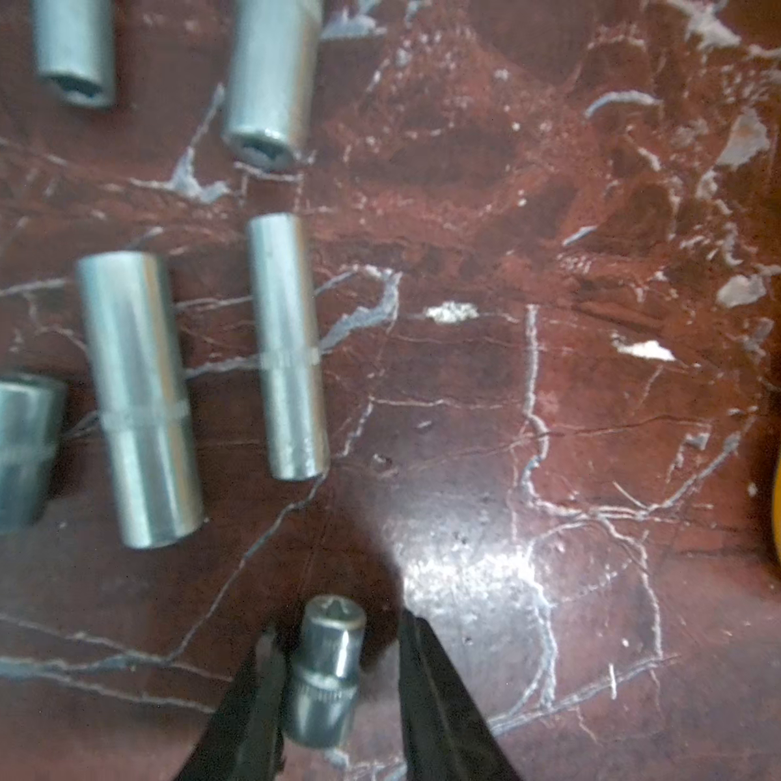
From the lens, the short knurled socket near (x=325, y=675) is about nine centimetres away.
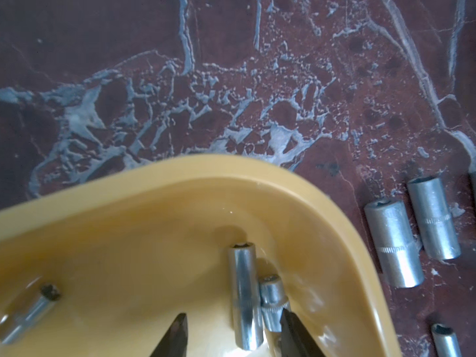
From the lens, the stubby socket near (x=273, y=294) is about eleven centimetres away.
